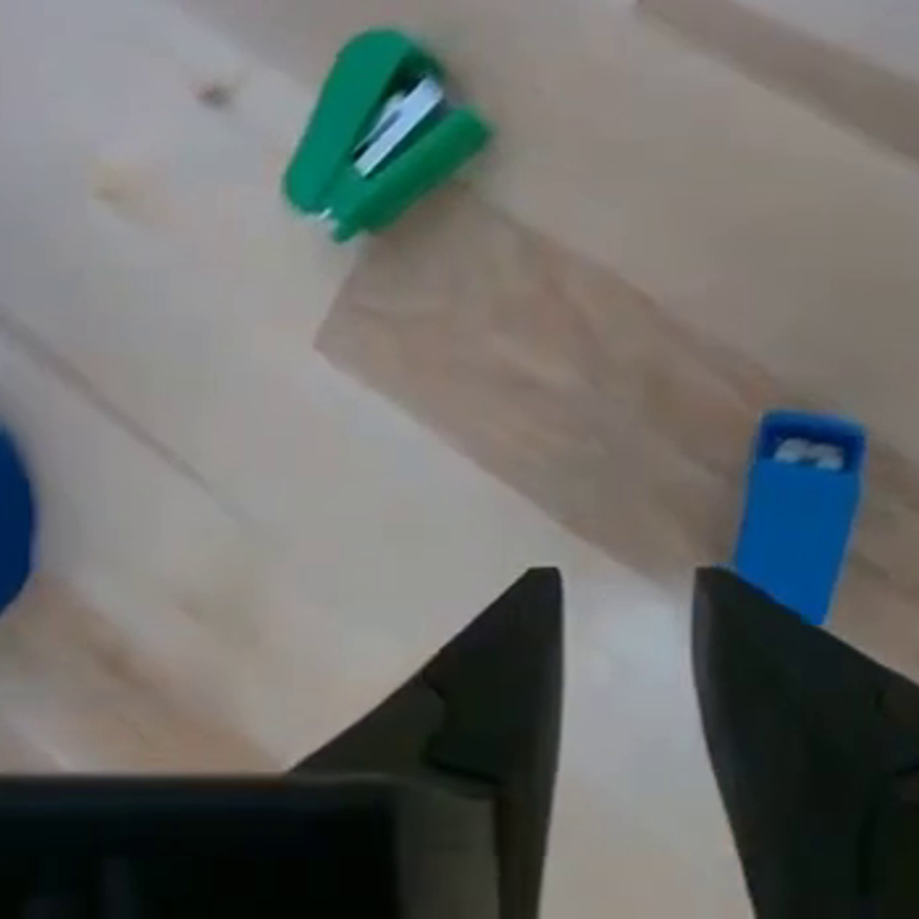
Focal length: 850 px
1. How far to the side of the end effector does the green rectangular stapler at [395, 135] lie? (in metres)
0.041 m left
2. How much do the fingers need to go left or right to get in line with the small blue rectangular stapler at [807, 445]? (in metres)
0.032 m right
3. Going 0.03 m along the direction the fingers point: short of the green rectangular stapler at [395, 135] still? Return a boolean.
true
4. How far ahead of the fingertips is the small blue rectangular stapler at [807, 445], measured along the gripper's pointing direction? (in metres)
0.038 m
